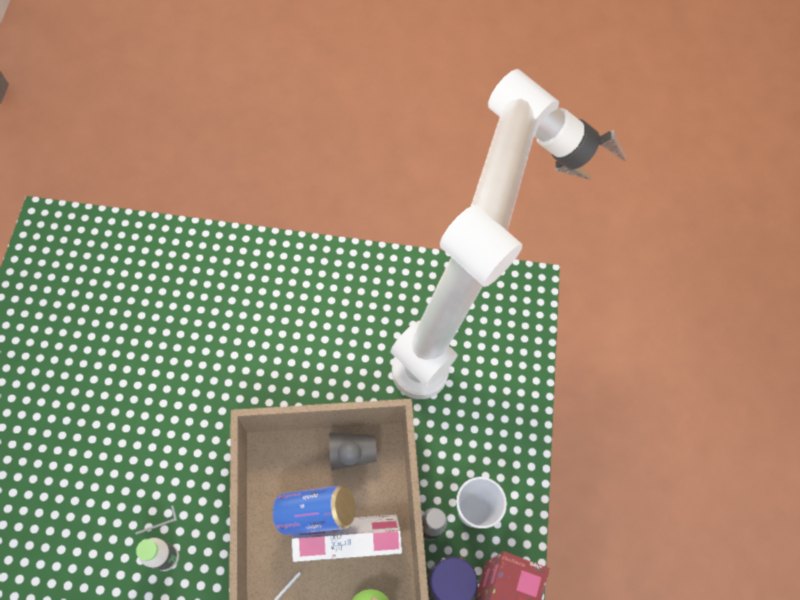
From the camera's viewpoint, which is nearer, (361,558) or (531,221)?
(361,558)

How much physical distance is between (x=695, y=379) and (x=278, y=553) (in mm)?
1384

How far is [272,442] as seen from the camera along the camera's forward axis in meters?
1.392

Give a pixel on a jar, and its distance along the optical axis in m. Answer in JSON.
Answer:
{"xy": [452, 580], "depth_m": 1.202}

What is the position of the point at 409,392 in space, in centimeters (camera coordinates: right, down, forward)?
(1.7, 16.7, 141.1)

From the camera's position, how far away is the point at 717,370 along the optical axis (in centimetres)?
222.4

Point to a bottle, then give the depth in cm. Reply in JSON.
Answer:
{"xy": [157, 554], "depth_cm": 120.8}

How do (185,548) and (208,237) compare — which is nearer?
(185,548)

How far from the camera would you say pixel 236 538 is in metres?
1.214

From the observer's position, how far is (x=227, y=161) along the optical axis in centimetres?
242.0

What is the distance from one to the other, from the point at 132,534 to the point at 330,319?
51.0 centimetres

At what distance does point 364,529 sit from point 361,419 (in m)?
0.194

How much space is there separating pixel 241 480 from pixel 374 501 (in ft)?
0.765

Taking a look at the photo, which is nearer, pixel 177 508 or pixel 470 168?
pixel 177 508

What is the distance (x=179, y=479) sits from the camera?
1363mm

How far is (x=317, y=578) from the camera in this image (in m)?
1.307

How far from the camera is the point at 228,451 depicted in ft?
4.546

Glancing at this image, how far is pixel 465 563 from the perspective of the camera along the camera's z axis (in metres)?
1.212

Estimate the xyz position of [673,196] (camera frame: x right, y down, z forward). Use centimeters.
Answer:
(85.4, -32.3, 244.4)
